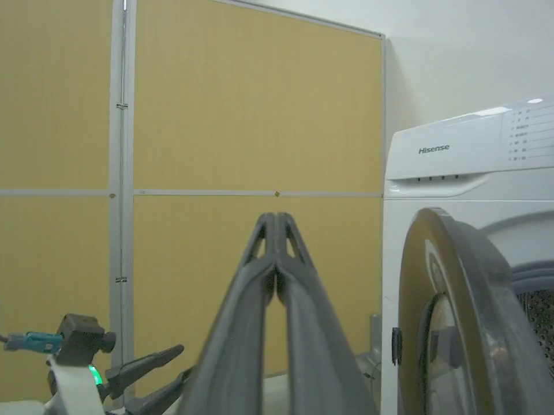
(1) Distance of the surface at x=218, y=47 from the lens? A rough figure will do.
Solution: 91 centimeters.
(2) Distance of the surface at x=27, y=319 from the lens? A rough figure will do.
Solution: 75 centimeters.
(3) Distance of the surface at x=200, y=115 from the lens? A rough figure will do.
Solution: 90 centimeters.
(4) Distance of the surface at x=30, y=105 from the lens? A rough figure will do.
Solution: 72 centimeters.
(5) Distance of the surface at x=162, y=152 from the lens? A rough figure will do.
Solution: 86 centimeters.
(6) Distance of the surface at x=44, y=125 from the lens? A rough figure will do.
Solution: 74 centimeters.
